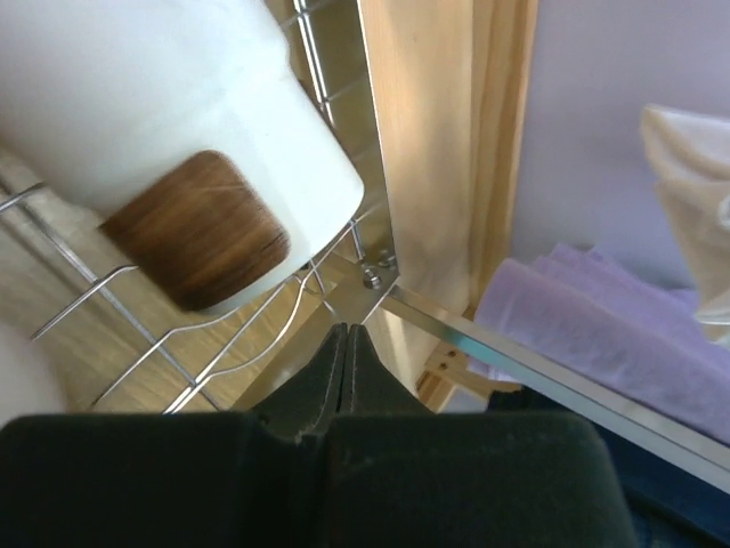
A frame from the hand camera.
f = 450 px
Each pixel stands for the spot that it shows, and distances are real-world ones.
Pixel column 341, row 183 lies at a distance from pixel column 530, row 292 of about 23 cm.
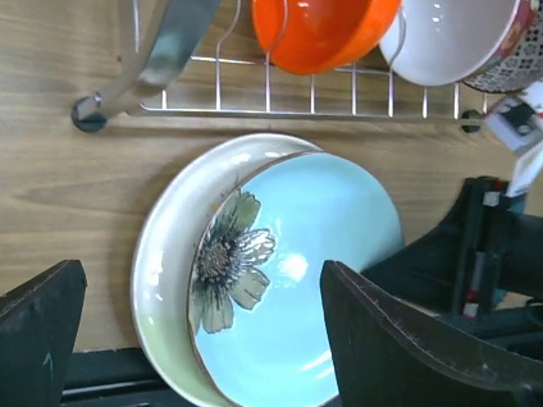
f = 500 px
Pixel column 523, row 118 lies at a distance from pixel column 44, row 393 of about 35 cm.
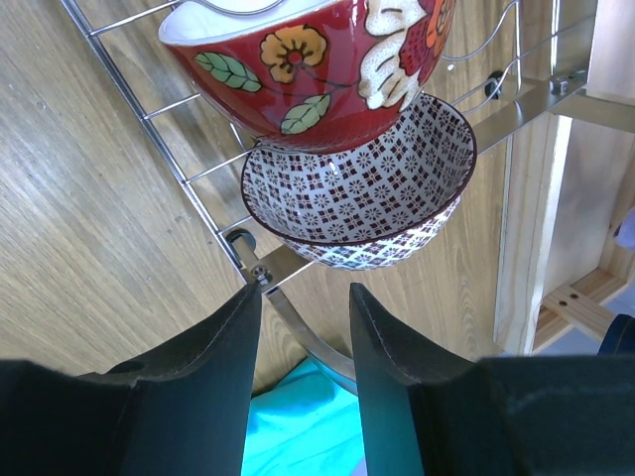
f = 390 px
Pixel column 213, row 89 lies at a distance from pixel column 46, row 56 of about 13 cm.
